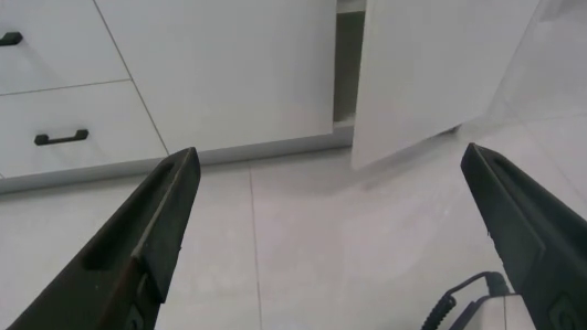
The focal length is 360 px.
**Question:** Who's farther from the camera here, the spot at pixel (72, 141) or the spot at pixel (552, 70)? Answer in a sentence.
**Answer:** In this photo, of the spot at pixel (72, 141) and the spot at pixel (552, 70), the more distant one is the spot at pixel (552, 70).

**Question:** What distance is the spot at pixel (83, 184) from the camera at? Answer in a sentence.
**Answer:** The depth at the spot at pixel (83, 184) is 926 mm.

**Question:** What's the difference between how far the spot at pixel (567, 33) is and how far the spot at pixel (457, 145) is from the camera? Answer in a sentence.
**Answer:** The distance from the camera to the spot at pixel (567, 33) exceeds that to the spot at pixel (457, 145) by 322 mm.

**Question:** What is the distance between the camera and the spot at pixel (368, 243)? Answer in a sentence.
**Answer:** Looking through the camera, the spot at pixel (368, 243) is about 793 mm away.

**Question:** What's the camera's distance to the spot at pixel (475, 104)? Answer in a sentence.
**Answer:** Looking through the camera, the spot at pixel (475, 104) is about 834 mm away.

**Question:** Give the 3D distance separating the spot at pixel (552, 70) and the spot at pixel (368, 243). Answer in a sentence.
**Answer:** As the crow flies, the spot at pixel (552, 70) to the spot at pixel (368, 243) is 937 mm.

